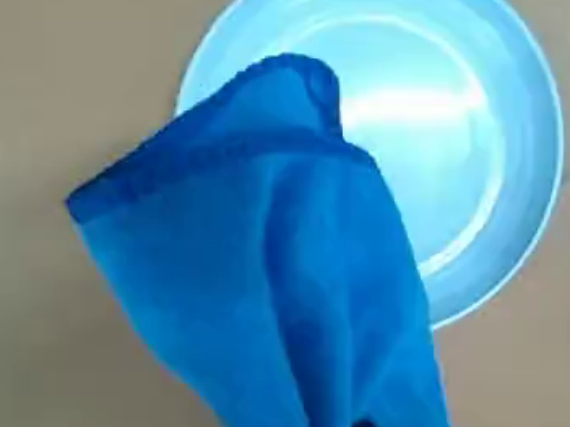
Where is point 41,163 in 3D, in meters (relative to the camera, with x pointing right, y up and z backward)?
(-0.125, 0.026, -0.344)

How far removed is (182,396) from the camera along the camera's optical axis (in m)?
0.360

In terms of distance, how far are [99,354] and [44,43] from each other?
166 millimetres

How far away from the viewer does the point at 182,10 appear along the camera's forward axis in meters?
0.334

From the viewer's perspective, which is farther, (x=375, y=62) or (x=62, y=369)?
(x=62, y=369)

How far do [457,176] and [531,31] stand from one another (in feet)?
0.291

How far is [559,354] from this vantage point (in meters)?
0.354

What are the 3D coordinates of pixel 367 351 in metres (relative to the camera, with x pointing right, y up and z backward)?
(0.018, -0.031, -0.137)

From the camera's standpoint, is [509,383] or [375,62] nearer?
[375,62]

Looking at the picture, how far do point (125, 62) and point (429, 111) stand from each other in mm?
159

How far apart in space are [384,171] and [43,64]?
18.2cm

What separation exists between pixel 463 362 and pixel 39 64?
0.919 feet

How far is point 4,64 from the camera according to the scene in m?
0.338

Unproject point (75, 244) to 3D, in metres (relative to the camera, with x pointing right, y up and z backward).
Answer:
(-0.110, -0.017, -0.349)

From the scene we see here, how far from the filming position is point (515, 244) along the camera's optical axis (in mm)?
325

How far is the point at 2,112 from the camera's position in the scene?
34.1 cm

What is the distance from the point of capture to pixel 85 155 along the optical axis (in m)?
0.344

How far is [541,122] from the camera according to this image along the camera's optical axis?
320 millimetres

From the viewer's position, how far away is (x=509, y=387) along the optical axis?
1.170 feet

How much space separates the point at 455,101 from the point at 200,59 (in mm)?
133
